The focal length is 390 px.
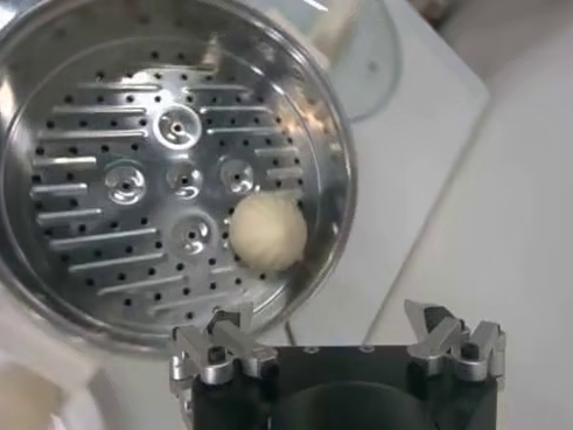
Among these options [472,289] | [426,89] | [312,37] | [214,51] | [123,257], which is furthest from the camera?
[426,89]

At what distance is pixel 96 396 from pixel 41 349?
19.7 centimetres

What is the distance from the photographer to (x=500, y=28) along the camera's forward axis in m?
0.99

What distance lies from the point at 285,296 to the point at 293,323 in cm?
19.9

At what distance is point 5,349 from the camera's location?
0.28 m

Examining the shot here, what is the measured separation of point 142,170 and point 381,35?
482mm

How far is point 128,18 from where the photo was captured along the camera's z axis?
35.2 centimetres

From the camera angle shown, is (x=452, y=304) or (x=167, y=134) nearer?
(x=167, y=134)

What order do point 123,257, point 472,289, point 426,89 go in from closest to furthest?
point 123,257, point 472,289, point 426,89

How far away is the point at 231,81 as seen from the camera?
403 mm

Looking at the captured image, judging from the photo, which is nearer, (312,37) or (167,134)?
(167,134)

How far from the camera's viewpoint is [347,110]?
0.61 meters

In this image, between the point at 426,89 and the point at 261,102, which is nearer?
the point at 261,102

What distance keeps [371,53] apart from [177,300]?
500 mm

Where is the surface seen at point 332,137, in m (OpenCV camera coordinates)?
(0.045, -0.076, 0.376)

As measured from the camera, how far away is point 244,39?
37.1 centimetres

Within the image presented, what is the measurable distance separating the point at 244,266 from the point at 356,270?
0.815 feet

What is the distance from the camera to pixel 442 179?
0.67 metres

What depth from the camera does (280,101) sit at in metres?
0.40

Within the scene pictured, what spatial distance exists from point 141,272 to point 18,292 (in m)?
0.10

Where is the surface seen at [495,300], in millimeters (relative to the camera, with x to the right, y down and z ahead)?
(248, 102, 437)

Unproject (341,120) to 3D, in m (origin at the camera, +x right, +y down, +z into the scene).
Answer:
(0.052, -0.089, 0.364)

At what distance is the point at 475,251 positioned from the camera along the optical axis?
517 mm
